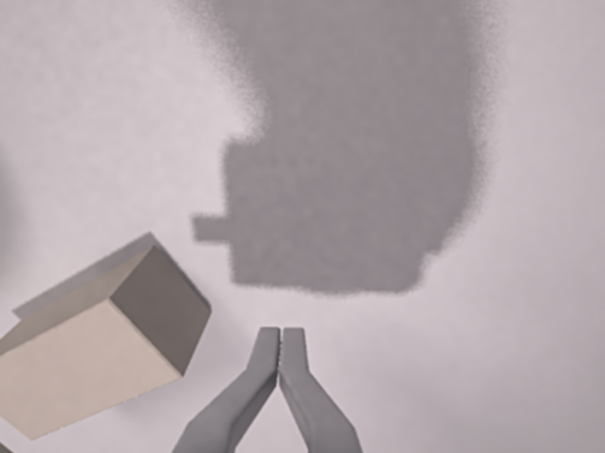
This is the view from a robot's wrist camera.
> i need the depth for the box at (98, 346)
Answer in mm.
159 millimeters
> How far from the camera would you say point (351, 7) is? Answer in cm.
13.8 centimeters
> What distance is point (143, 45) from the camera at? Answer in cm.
14.8 centimeters
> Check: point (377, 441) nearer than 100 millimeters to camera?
nope
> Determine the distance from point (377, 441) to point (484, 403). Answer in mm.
68 millimeters
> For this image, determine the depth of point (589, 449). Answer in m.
0.227 meters
